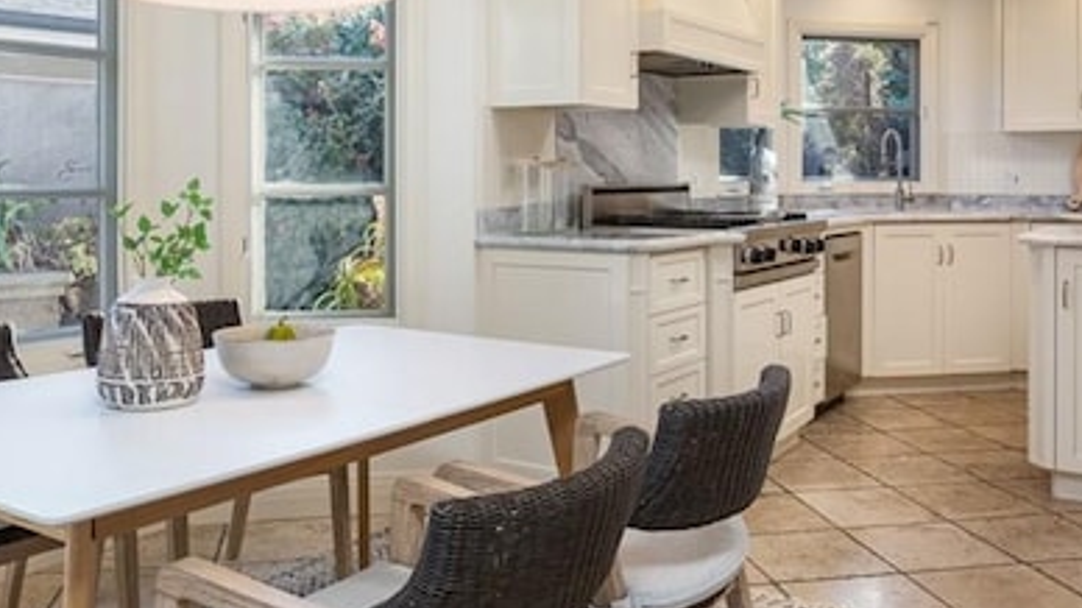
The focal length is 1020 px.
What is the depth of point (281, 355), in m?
2.002
